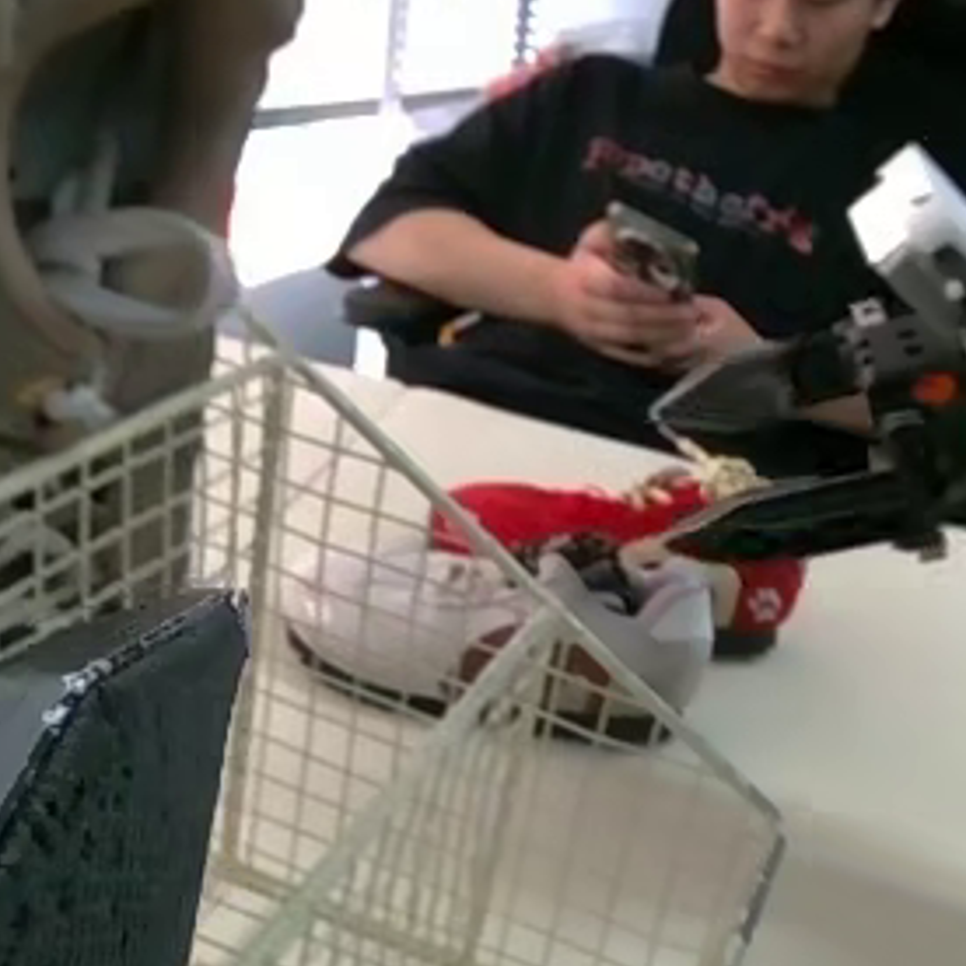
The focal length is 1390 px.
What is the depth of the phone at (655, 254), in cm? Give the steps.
Real span ≈ 6.7 cm
Edge pixels: (615, 234), (693, 273)
Apparent span = √((693 − 615)² + (273 − 234)²) = 87 px
Depth = focal length × real span / apparent span = 1390 × 6.7 / 87 = 107.0 cm
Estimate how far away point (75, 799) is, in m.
0.07
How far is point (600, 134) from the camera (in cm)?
129.1
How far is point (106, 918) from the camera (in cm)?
7.5
